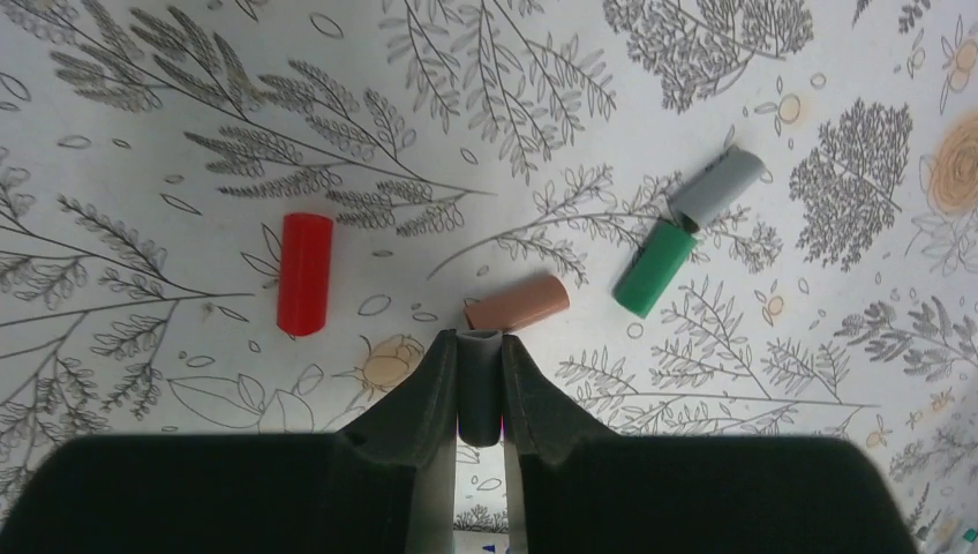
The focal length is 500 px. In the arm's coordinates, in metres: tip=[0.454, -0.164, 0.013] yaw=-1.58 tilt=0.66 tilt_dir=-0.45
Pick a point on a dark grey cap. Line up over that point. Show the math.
Dark grey cap: at (478, 375)
Going straight down, the gripper lands at: (477, 336)
Offset right in the image ~ -0.009 m
Offset up in the image ~ 0.002 m
Image right, in the arm's axes = (cos(yaw), sin(yaw)) = (cos(-1.58), sin(-1.58)) = (-0.009, -1.000)
Image up, in the arm's axes = (-sin(yaw), cos(yaw)) = (1.000, -0.009)
Move = offset right * image right + offset up * image up = -0.009 * (-0.009, -1.000) + 0.002 * (1.000, -0.009) = (0.002, 0.009) m
New position = tip + move = (0.454, -0.164) + (0.002, 0.009) = (0.456, -0.155) m
Distance to move = sqrt(0.002**2 + 0.009**2) = 0.009 m
Already lined up (within 0.02 m)? 0.009 < 0.02, so yes
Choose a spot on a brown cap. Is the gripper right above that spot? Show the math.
Brown cap: at (517, 301)
Going straight down, the gripper lands at: (477, 336)
Offset right in the image ~ 0.010 m
Offset up in the image ~ 0.013 m
Image right, in the arm's axes = (cos(yaw), sin(yaw)) = (cos(-1.58), sin(-1.58)) = (-0.009, -1.000)
Image up, in the arm's axes = (-sin(yaw), cos(yaw)) = (1.000, -0.009)
Move = offset right * image right + offset up * image up = 0.010 * (-0.009, -1.000) + 0.013 * (1.000, -0.009) = (0.013, -0.010) m
New position = tip + move = (0.454, -0.164) + (0.013, -0.010) = (0.467, -0.174) m
Distance to move = sqrt(0.013**2 + (-0.010)**2) = 0.016 m
Lined up (within 0.02 m)? 0.016 < 0.02, so yes
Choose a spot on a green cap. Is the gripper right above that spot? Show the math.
Green cap: at (654, 269)
Going straight down, the gripper lands at: (477, 336)
Offset right in the image ~ 0.056 m
Offset up in the image ~ 0.021 m
Image right, in the arm's axes = (cos(yaw), sin(yaw)) = (cos(-1.58), sin(-1.58)) = (-0.009, -1.000)
Image up, in the arm's axes = (-sin(yaw), cos(yaw)) = (1.000, -0.009)
Move = offset right * image right + offset up * image up = 0.056 * (-0.009, -1.000) + 0.021 * (1.000, -0.009) = (0.020, -0.056) m
New position = tip + move = (0.454, -0.164) + (0.020, -0.056) = (0.474, -0.220) m
Distance to move = sqrt(0.020**2 + (-0.056)**2) = 0.059 m
Lined up (within 0.02 m)? 0.059 >= 0.02, so no
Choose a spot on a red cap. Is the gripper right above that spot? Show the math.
Red cap: at (305, 275)
Going straight down, the gripper lands at: (477, 336)
Offset right in the image ~ -0.048 m
Offset up in the image ~ 0.027 m
Image right, in the arm's axes = (cos(yaw), sin(yaw)) = (cos(-1.58), sin(-1.58)) = (-0.009, -1.000)
Image up, in the arm's axes = (-sin(yaw), cos(yaw)) = (1.000, -0.009)
Move = offset right * image right + offset up * image up = -0.048 * (-0.009, -1.000) + 0.027 * (1.000, -0.009) = (0.027, 0.048) m
New position = tip + move = (0.454, -0.164) + (0.027, 0.048) = (0.481, -0.116) m
Distance to move = sqrt(0.027**2 + 0.048**2) = 0.055 m
Lined up (within 0.02 m)? 0.055 >= 0.02, so no
